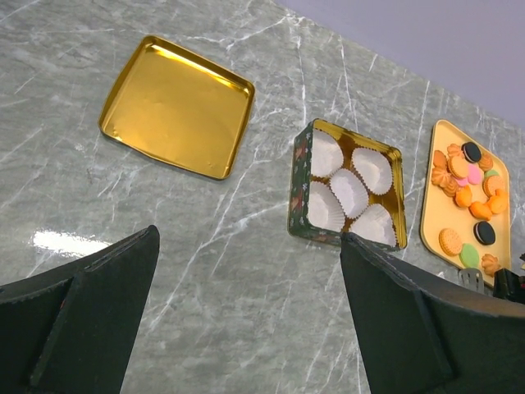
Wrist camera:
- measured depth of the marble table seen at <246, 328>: 38.8cm
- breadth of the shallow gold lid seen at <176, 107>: 18.4cm
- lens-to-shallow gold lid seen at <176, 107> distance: 44.5cm
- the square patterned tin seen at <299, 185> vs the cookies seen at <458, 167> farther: the cookies
